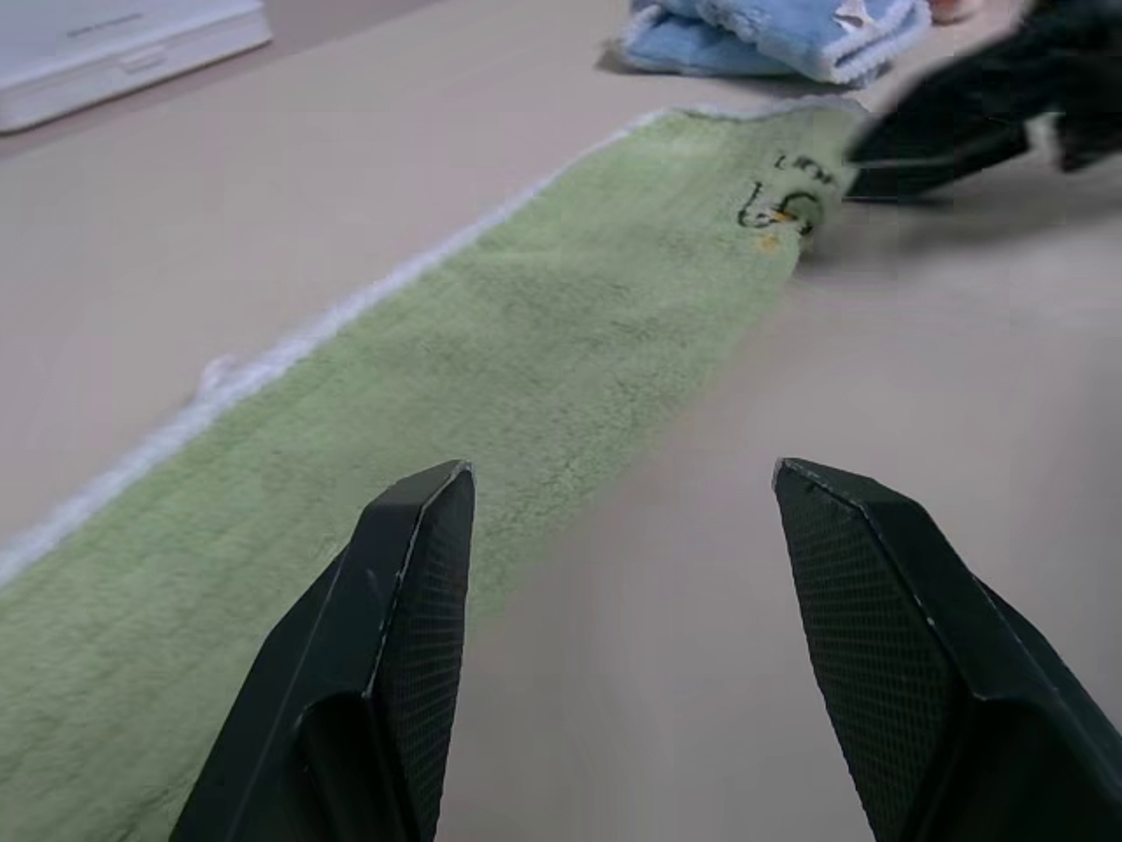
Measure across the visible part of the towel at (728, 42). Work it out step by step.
Real span ~ 15.9 cm
Edges: (617, 42), (914, 42)
Span in pixels = 914 - 617 = 297 px
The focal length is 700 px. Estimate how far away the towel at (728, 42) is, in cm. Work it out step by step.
Distance from the camera = focal length * real span / span in pixels = 700 * 15.9 / 297 = 37.5 cm
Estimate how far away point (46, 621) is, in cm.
15.7
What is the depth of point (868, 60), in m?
0.35
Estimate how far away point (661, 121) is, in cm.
33.3
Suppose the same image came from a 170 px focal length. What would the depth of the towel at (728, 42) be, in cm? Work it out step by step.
Distance from the camera = focal length * real span / span in pixels = 170 * 15.9 / 297 = 9.1 cm
